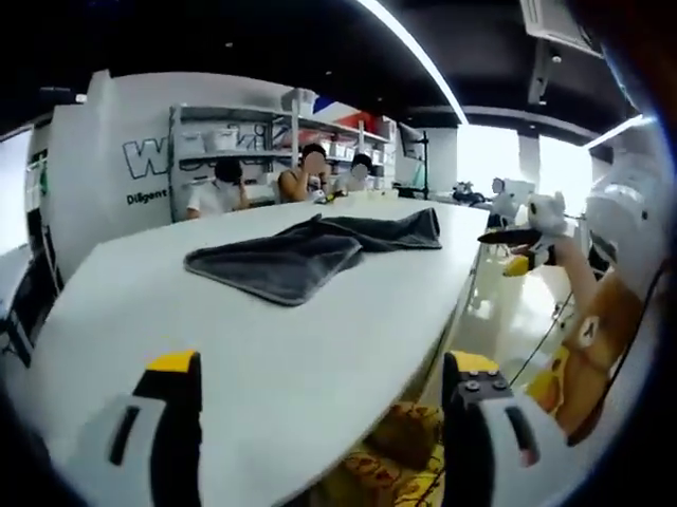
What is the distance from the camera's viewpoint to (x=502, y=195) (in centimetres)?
294.6

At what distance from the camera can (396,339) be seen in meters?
0.252

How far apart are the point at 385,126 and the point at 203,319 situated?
6068 millimetres

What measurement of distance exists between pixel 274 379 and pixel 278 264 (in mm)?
268

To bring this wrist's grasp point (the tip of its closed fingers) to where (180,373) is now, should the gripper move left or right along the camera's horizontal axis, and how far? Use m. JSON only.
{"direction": "left", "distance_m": 0.067}

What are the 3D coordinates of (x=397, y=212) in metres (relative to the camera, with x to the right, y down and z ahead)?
(0.358, -0.232, 1.227)

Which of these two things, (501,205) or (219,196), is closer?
(219,196)

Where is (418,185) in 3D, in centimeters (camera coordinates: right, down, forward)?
(99.5, -80.9, 243.0)

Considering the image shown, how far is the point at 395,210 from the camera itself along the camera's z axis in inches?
50.99

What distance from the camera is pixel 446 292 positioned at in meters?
0.360

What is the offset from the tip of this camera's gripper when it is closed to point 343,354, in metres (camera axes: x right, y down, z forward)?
(0.012, 0.063, 0.106)

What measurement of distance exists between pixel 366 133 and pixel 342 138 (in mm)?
574

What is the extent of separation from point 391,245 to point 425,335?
32.6 cm

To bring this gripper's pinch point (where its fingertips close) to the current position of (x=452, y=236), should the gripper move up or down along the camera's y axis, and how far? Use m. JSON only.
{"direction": "up", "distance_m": 0.116}

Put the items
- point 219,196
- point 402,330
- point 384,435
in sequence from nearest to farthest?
point 402,330, point 384,435, point 219,196

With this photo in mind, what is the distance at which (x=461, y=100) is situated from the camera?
3.878 m

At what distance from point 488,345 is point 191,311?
1782mm

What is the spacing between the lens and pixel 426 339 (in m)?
0.246

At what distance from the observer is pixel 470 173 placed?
4967 mm

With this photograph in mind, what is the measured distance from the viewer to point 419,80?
358.2 cm

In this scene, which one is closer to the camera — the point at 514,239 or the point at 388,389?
the point at 388,389

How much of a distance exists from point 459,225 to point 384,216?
0.392 meters

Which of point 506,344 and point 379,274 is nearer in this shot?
point 379,274

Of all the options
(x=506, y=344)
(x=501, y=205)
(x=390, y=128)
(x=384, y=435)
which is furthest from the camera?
(x=390, y=128)

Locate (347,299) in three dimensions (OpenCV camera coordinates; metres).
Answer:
(0.020, 0.073, 0.346)

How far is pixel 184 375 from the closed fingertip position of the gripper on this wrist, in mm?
84

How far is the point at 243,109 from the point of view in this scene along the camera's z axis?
2.172 meters
